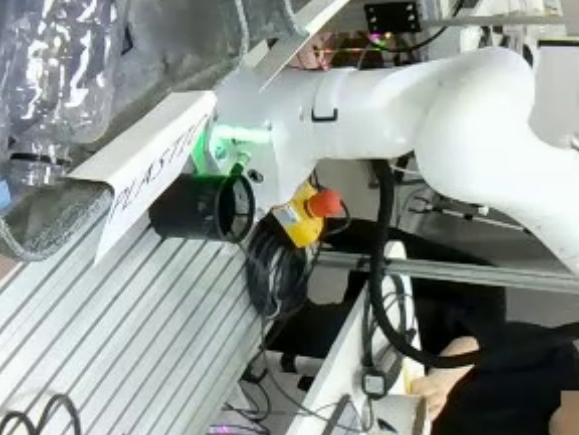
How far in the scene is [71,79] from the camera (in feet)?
1.812

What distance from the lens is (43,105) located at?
0.534m

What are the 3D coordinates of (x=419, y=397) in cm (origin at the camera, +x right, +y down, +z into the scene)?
(28.0, 38.1, 151.1)

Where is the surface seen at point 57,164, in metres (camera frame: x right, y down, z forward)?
(-0.175, -0.043, 0.534)

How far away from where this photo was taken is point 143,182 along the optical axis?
1.836 feet

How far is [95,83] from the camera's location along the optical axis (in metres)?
0.568

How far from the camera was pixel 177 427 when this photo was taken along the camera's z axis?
83.3 cm

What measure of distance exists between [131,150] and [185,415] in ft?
1.418

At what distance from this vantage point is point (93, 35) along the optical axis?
56.3 centimetres

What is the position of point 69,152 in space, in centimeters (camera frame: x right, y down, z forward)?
(-17.1, -5.3, 55.0)

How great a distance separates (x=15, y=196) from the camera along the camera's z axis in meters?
0.514

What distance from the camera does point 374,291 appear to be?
1.391 meters

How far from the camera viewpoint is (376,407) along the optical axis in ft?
4.711
